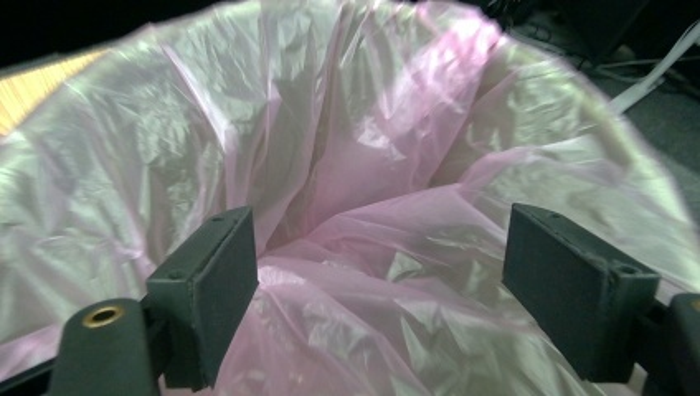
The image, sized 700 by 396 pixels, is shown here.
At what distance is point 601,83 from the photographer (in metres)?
1.543

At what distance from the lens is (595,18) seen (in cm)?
139.9

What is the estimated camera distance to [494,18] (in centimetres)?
156.7

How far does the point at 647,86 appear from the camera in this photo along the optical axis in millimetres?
1475

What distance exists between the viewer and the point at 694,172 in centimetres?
131.0

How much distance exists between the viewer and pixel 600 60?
4.691 feet

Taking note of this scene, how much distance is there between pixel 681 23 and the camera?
1380mm

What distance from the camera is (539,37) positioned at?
1.684 meters

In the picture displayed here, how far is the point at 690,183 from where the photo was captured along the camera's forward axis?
1.279 m

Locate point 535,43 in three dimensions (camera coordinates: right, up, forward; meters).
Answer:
(0.862, 0.714, 1.648)
